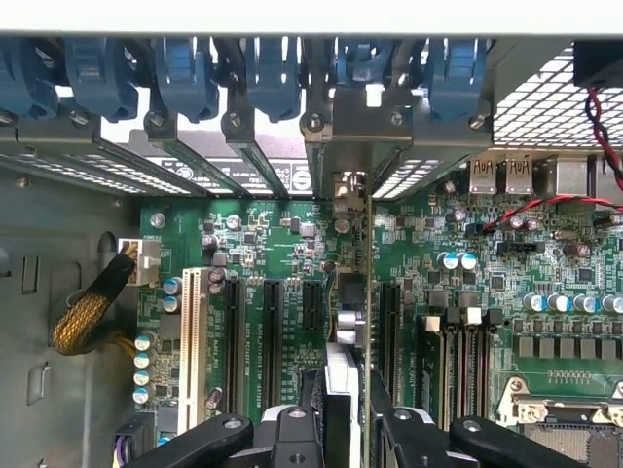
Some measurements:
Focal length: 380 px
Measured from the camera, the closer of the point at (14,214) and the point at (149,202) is the point at (14,214).
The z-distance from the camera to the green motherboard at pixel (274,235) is 208 mm.
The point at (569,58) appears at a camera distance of 94 mm.
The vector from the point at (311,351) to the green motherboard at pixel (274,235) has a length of 66 mm.
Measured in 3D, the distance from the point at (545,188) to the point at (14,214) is 226 mm.
